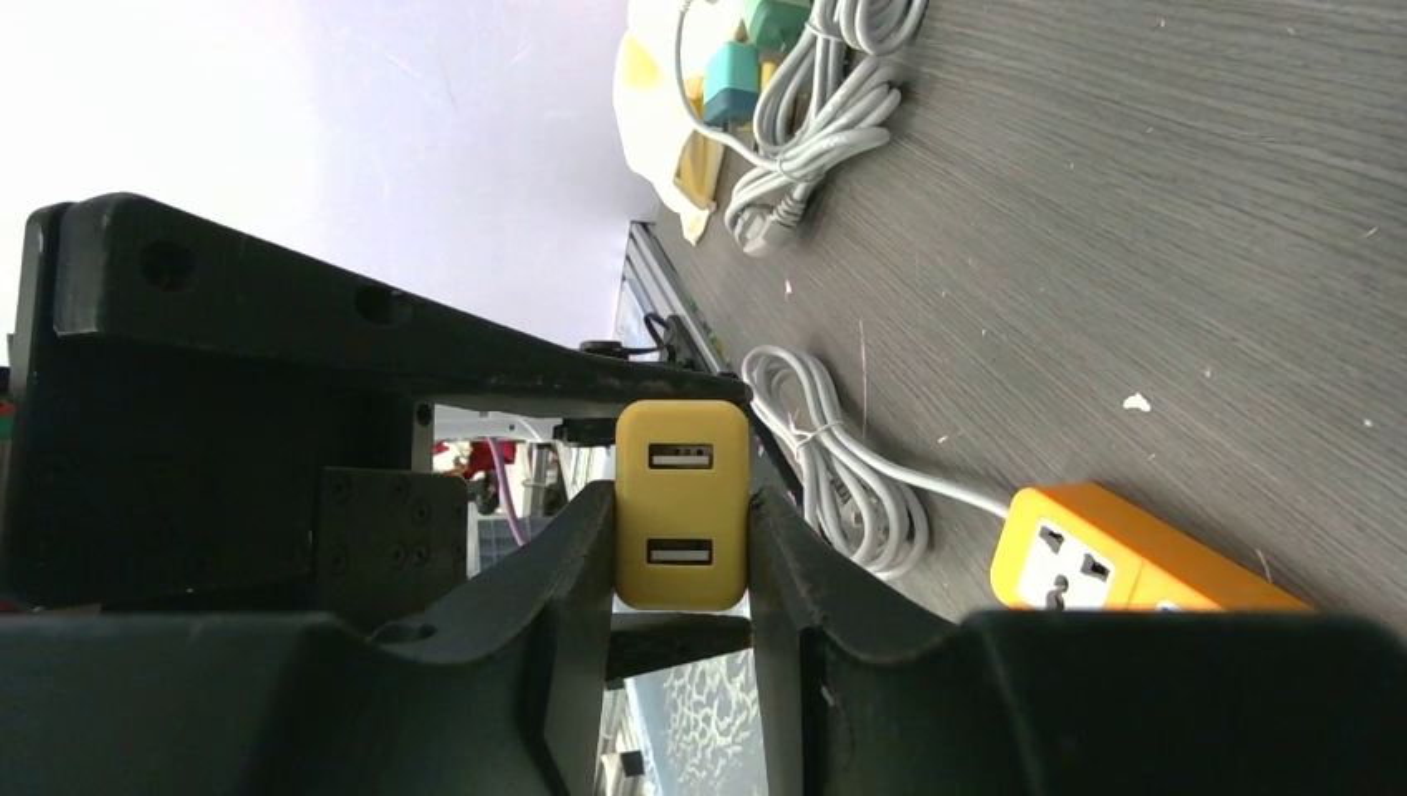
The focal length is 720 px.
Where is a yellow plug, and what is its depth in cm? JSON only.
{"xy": [681, 438], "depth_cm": 13.5}
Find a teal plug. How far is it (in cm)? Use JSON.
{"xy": [730, 75], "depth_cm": 47.2}
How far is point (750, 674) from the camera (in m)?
0.563
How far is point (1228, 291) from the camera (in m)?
0.225
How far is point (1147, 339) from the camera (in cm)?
25.1
